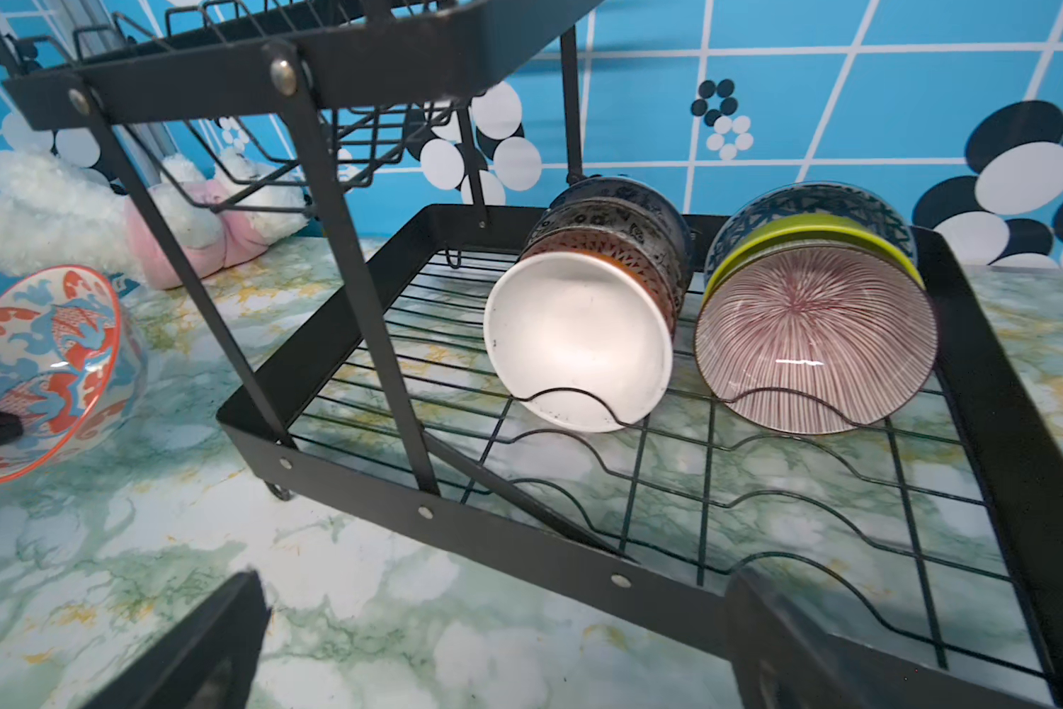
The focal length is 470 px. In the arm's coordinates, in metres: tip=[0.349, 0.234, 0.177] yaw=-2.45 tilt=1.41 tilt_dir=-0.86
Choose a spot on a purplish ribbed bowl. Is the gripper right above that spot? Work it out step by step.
Purplish ribbed bowl: at (812, 344)
Where the gripper would land: below the picture
Error right in the picture ≈ 0.188 m
Error up in the picture ≈ 0.183 m
Picture right, in the arm's axes = (cos(yaw), sin(yaw)) = (cos(-2.45), sin(-2.45)) = (-0.770, -0.638)
Picture up, in the arm's axes = (-sin(yaw), cos(yaw)) = (0.638, -0.770)
Move = error right × picture right + error up × picture up = 0.188 × (-0.770, -0.638) + 0.183 × (0.638, -0.770) = (-0.028, -0.261) m
Goal = tip + move = (0.349, 0.234) + (-0.028, -0.261) = (0.321, -0.027) m
Distance to move = √((-0.028)² + (-0.261)²) = 0.262 m
Lined up (within 0.02 m)? 0.262 ≥ 0.02, so no
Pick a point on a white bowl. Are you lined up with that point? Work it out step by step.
White bowl: at (578, 344)
Where the gripper would land: below the picture
Error right in the picture ≈ 0.053 m
Error up in the picture ≈ 0.216 m
Picture right, in the arm's axes = (cos(yaw), sin(yaw)) = (cos(-2.45), sin(-2.45)) = (-0.770, -0.638)
Picture up, in the arm's axes = (-sin(yaw), cos(yaw)) = (0.638, -0.770)
Move = error right × picture right + error up × picture up = 0.053 × (-0.770, -0.638) + 0.216 × (0.638, -0.770) = (0.097, -0.200) m
Goal = tip + move = (0.349, 0.234) + (0.097, -0.200) = (0.446, 0.034) m
Distance to move = √(0.097² + (-0.200)²) = 0.222 m
Lined up (within 0.02 m)? 0.222 ≥ 0.02, so no
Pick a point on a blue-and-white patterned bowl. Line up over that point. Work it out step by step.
Blue-and-white patterned bowl: at (805, 202)
Where the gripper would land: below the picture
Error right in the picture ≈ 0.192 m
Error up in the picture ≈ 0.228 m
Picture right, in the arm's axes = (cos(yaw), sin(yaw)) = (cos(-2.45), sin(-2.45)) = (-0.770, -0.638)
Picture up, in the arm's axes = (-sin(yaw), cos(yaw)) = (0.638, -0.770)
Move = error right × picture right + error up × picture up = 0.192 × (-0.770, -0.638) + 0.228 × (0.638, -0.770) = (-0.002, -0.298) m
Goal = tip + move = (0.349, 0.234) + (-0.002, -0.298) = (0.347, -0.064) m
Distance to move = √((-0.002)² + (-0.298)²) = 0.298 m
Lined up to begin with (within 0.02 m)? 0.298 ≥ 0.02, so no
